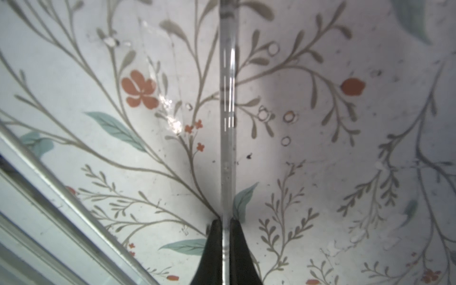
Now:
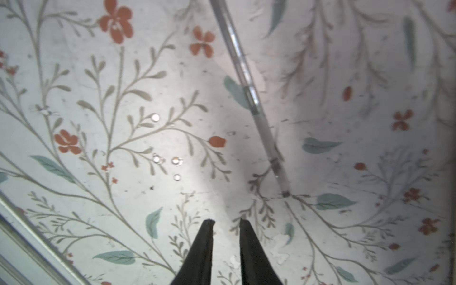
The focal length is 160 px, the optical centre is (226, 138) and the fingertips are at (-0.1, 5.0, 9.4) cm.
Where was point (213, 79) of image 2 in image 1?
out of view
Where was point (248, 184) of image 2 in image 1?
[377, 149]
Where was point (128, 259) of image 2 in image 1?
[203, 249]
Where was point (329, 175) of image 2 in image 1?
out of view
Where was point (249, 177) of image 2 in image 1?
[382, 138]
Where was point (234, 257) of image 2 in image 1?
[333, 243]
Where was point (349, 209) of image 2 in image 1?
out of view
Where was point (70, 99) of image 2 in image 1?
[149, 19]
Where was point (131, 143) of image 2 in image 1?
[231, 91]
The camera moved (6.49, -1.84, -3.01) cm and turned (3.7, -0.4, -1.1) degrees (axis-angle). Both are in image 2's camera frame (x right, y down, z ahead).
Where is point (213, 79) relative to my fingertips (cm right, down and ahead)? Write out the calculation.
Match in image 1: out of view, so can't triangulate
Depth by eye ≈ 9.3 cm
Right of the camera ≈ -0.7 cm
Down from the camera ≈ -3.2 cm
From the fingertips = (right, down, depth) − fingertips = (-0.7, -3.2, 9.3) − (-0.1, 5.0, 9.4) = (-0.6, -8.2, -0.1) cm
Would closing now pinch that exact spot? no
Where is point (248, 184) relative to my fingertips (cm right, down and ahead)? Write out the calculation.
Match in image 1: (377, 149)
Lens distortion: small
With the camera's turn undone = (377, 149) rotated by (-3.7, 0.4, 1.1) degrees = (380, 163)
Disparity in x = 380 − 248 = 132 px
Pixels from centre = 380 − 226 = 154 px
Depth = (focal length × move right − pixels from centre × move ahead) ÷ disparity = (160 × 6.49 − 154 × (-3.01)) ÷ 132 = (1038.4 − (-463.54)) ÷ 132 = 1501.94 ÷ 132 = 11.4 cm
Right of the camera ≈ 1.5 cm
Down from the camera ≈ 3.1 cm
From the fingertips = (right, down, depth) − fingertips = (1.5, 3.1, 11.4) − (-0.1, 5.0, 9.4) = (1.6, -1.9, 2.0) cm
Would closing now pinch that exact spot? no
